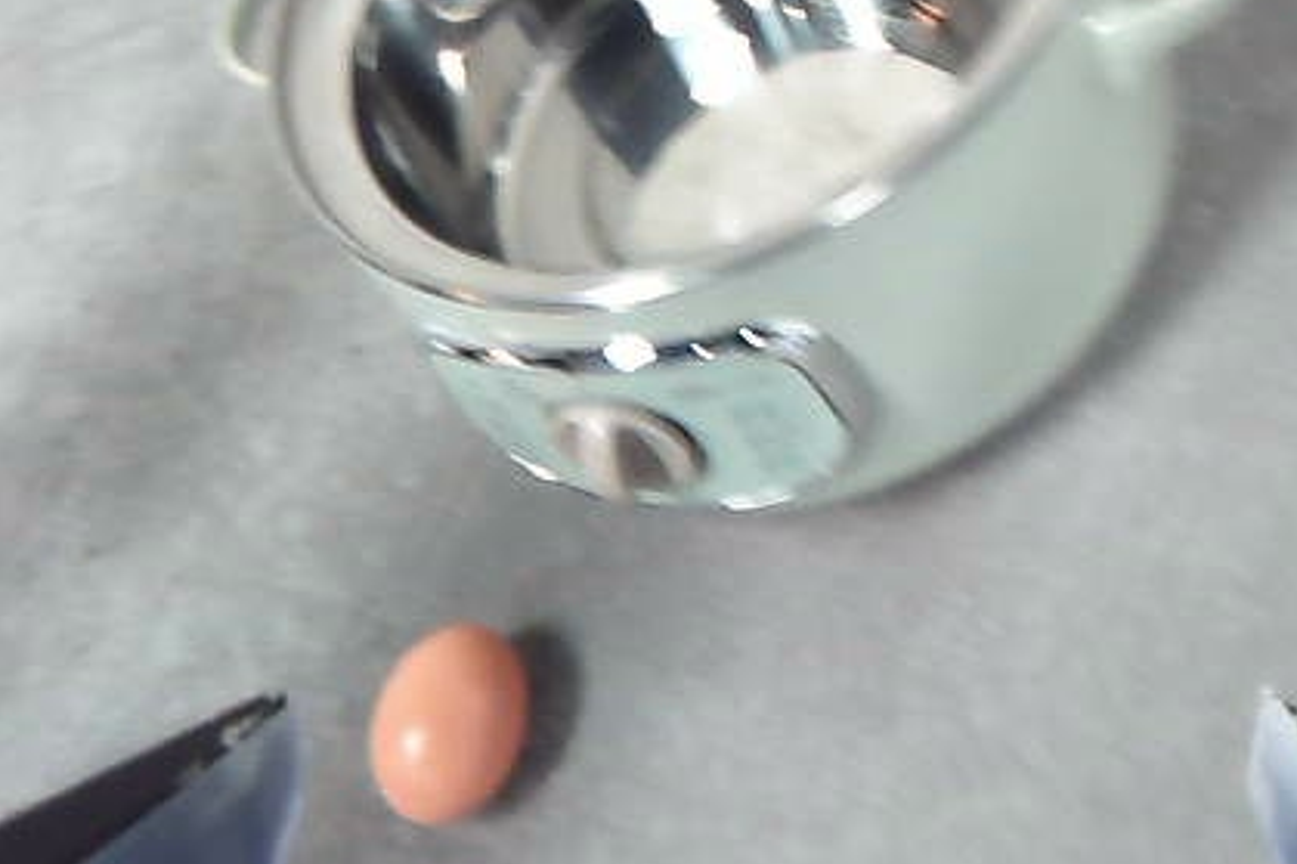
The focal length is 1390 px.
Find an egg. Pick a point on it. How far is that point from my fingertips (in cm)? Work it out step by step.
Where the fingertips would meet: pixel (806, 732), depth ≈ 13.4 cm
Egg: pixel (450, 723), depth ≈ 40.1 cm
Forward = object depth − fingertip depth = 40.1 − 13.4 = 26.7 cm
Right of the fingertips ≈ -10.2 cm
Down from the fingertips ≈ 4.9 cm
Straight-line distance = √(forward² + right² + down²) = √(26.7² + (-10.2)² + 4.9²) = 29.0 cm
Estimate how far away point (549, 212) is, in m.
0.47
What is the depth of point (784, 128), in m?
0.48
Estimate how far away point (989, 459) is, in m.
0.42
